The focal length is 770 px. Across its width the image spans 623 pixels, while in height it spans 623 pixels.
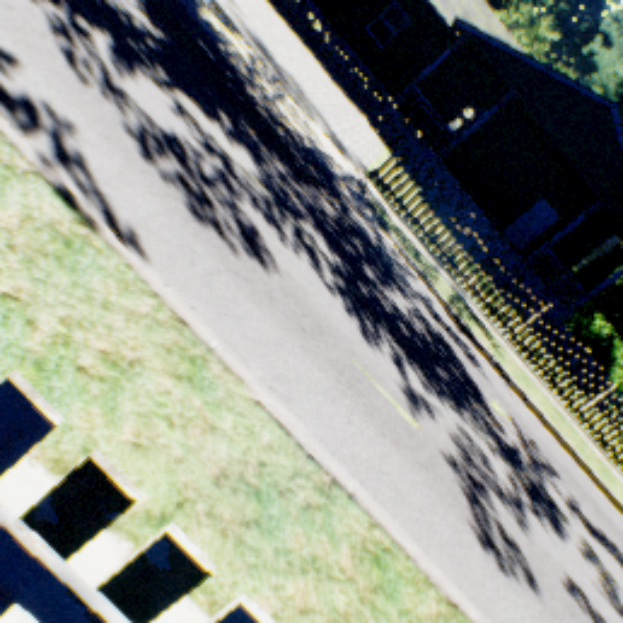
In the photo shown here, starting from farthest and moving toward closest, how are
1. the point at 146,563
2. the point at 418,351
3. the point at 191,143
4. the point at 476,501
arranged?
the point at 418,351 > the point at 191,143 > the point at 476,501 > the point at 146,563

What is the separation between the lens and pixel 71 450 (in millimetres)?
3317

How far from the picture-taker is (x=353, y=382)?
716cm

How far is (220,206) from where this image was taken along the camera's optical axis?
299 inches

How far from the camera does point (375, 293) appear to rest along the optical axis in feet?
33.7

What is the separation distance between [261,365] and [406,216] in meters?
11.8

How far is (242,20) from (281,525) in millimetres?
16707

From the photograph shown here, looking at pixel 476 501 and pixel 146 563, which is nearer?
pixel 146 563

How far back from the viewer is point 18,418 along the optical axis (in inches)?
54.9

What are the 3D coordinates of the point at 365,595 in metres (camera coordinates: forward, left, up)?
(4.38, -0.33, -1.65)

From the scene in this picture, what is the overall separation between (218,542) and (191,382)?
1.13 metres

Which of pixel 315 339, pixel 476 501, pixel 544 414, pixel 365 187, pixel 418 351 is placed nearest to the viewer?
pixel 315 339

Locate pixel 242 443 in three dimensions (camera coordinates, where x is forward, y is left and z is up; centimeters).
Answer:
(450, 38, -77)

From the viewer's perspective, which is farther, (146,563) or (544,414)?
(544,414)

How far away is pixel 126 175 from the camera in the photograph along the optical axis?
6276mm

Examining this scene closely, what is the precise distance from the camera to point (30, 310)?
12.4 feet

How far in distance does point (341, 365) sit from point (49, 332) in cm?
377

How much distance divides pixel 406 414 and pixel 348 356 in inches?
34.5

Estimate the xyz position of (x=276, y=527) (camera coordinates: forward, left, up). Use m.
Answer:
(4.14, 0.18, -1.17)

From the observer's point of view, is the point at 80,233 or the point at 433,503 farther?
the point at 433,503

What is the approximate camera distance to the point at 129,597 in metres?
1.46

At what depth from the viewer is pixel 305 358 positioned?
660 centimetres

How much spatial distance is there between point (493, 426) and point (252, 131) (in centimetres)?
532
